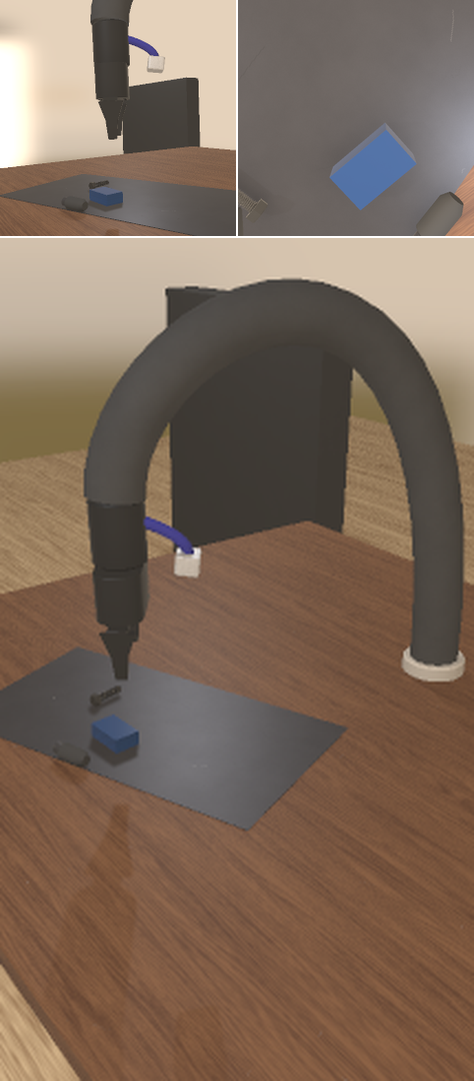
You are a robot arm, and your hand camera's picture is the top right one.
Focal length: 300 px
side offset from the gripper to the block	left by 2 mm
